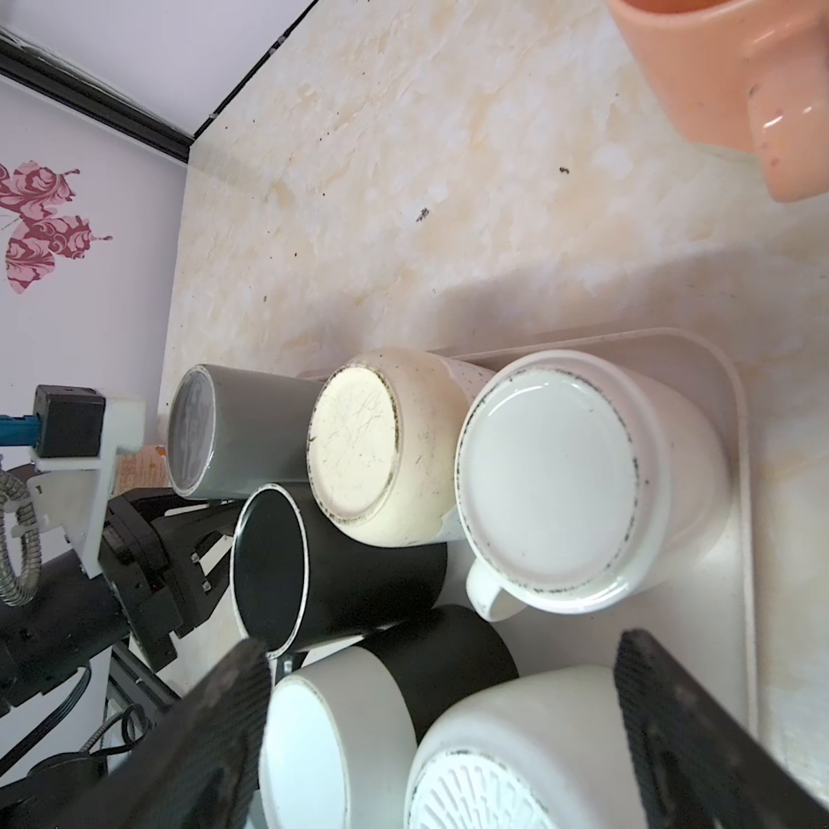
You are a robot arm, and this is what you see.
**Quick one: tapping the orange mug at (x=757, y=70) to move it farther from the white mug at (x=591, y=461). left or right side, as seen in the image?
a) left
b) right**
a

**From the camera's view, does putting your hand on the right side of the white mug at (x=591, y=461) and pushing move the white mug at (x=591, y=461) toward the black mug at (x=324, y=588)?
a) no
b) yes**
b

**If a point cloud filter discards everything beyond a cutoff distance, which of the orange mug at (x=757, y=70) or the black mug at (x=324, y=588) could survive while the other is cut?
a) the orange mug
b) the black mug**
a

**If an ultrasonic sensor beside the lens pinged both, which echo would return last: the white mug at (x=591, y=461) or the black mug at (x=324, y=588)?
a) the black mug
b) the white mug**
a

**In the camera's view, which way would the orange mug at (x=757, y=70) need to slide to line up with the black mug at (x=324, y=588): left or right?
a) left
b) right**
a

